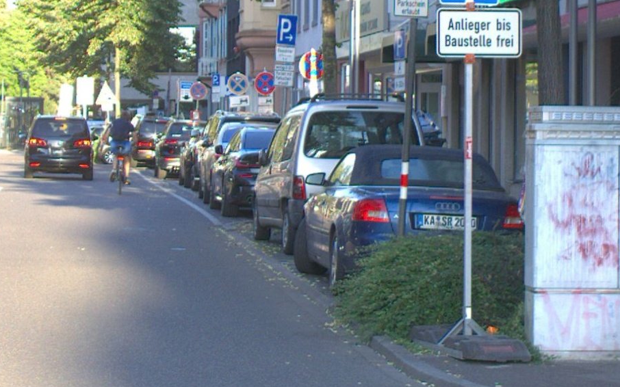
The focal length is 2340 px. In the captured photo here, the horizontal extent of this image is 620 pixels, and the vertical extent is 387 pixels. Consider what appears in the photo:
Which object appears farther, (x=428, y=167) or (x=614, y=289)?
(x=428, y=167)

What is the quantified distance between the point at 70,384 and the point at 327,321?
4.82 metres

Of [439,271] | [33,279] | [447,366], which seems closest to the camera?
[447,366]

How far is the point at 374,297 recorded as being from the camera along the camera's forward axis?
1816 centimetres

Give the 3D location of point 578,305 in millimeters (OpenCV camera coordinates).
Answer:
(1749, 725, 15388)

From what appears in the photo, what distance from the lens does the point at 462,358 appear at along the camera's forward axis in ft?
49.3

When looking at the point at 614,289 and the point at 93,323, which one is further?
the point at 93,323

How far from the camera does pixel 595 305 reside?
50.5 feet

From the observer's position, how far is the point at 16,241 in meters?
26.5

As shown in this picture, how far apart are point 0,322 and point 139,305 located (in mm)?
1929

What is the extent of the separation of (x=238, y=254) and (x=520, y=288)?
8.80 m

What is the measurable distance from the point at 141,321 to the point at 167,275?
4522 mm

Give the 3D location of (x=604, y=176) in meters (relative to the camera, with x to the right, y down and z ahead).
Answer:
(1.92, -0.11, 15.38)

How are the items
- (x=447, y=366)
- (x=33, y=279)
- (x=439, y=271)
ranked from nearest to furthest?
(x=447, y=366)
(x=439, y=271)
(x=33, y=279)

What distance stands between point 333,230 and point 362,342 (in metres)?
7.13

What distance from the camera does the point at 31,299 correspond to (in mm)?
18901

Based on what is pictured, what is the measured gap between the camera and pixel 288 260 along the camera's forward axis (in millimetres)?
25132

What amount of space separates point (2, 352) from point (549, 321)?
143 inches

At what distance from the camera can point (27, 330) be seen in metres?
16.4

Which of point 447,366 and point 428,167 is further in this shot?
point 428,167

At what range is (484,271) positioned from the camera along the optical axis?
1623 cm

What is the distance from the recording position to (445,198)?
20.4 metres

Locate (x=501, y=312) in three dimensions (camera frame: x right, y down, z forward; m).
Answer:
(1.33, 0.82, 16.35)
